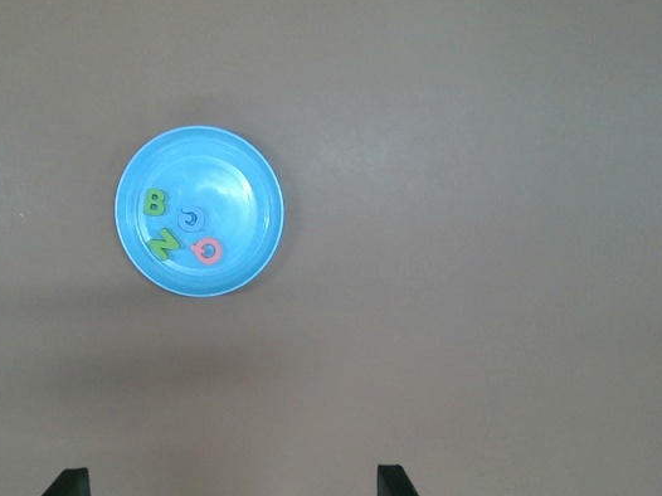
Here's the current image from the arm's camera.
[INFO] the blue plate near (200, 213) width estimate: 19.9 cm
